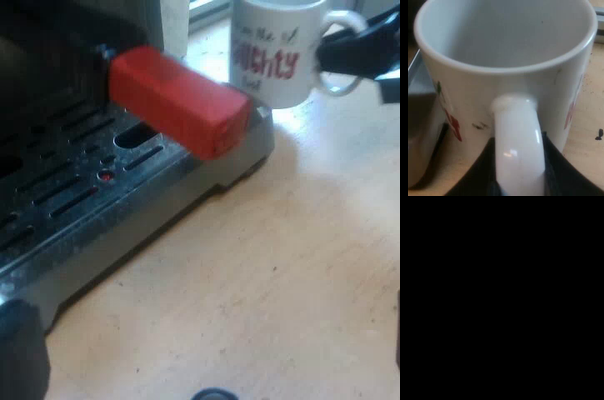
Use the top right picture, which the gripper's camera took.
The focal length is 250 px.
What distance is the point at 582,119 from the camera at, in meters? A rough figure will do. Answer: approx. 0.23 m
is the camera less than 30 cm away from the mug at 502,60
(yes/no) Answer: yes
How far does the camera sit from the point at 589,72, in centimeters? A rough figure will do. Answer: approx. 27 cm
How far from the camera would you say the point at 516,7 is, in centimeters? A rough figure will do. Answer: approx. 16 cm
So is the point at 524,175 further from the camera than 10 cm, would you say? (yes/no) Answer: no
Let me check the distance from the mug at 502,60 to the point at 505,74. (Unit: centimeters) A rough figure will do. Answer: approx. 9 cm
